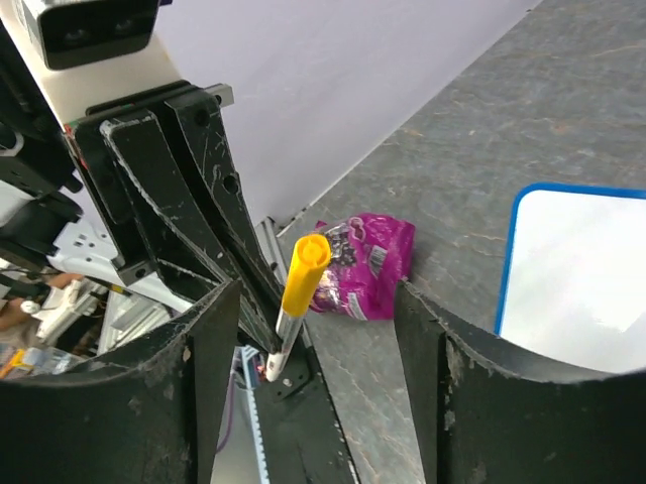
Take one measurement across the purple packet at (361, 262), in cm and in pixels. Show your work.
Real span ≈ 13.8 cm
Edges: (355, 318), (367, 213)
Apparent span = √((367 − 355)² + (318 − 213)²) = 106 px
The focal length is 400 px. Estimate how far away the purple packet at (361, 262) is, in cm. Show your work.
Depth = focal length × real span ÷ apparent span = 400 × 13.8 ÷ 106 = 52.1 cm
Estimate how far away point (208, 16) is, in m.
0.609
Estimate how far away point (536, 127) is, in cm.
52.8
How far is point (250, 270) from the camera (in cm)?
18.8
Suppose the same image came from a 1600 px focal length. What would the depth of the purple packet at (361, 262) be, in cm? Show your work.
Depth = focal length × real span ÷ apparent span = 1600 × 13.8 ÷ 106 = 208.3 cm
